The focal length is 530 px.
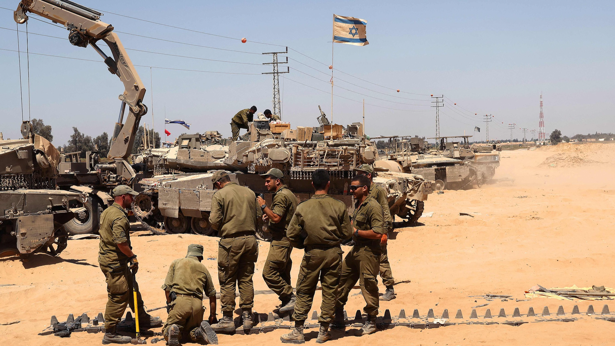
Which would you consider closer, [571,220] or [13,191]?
[13,191]

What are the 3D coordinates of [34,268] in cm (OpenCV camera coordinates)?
(-579, 202, 1116)

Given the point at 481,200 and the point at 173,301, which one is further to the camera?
the point at 481,200

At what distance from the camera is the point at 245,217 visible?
7031 millimetres

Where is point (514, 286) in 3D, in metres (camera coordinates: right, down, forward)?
(3.38, 1.85, 8.58)

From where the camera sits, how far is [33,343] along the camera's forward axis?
654 cm

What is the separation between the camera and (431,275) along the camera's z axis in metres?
10.2

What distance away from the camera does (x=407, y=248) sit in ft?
44.4

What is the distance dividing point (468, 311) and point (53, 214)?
8911mm

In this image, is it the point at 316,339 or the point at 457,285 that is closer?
the point at 316,339

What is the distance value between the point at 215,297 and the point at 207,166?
11307mm

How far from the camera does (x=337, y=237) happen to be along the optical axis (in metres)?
6.33

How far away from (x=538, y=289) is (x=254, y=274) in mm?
5524

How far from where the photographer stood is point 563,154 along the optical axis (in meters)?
54.8

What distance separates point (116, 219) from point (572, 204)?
730 inches

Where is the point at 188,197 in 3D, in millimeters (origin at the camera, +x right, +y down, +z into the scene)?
(-3617, 733, 15922)

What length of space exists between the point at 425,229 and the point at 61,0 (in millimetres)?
12938

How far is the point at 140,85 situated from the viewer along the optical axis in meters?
16.6

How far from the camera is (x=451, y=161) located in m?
29.4

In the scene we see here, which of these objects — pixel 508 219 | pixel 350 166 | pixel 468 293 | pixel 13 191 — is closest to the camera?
pixel 468 293

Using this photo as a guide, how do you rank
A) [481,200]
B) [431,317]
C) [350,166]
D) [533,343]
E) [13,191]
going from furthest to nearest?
[481,200], [350,166], [13,191], [431,317], [533,343]

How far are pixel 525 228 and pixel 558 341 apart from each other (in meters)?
10.3

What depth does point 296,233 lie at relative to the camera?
20.7ft
